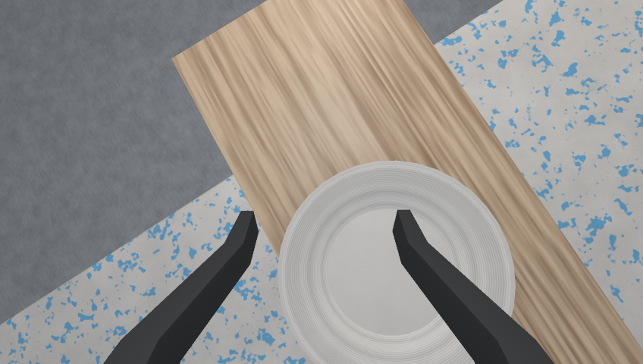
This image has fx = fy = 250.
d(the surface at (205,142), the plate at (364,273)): 959 millimeters
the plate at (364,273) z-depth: 221 millimeters
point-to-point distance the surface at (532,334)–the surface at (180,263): 314 millimeters
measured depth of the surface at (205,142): 1005 millimeters
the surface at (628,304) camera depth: 206 millimeters
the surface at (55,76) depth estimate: 1083 millimeters
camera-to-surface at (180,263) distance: 239 millimeters
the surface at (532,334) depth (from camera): 210 millimeters
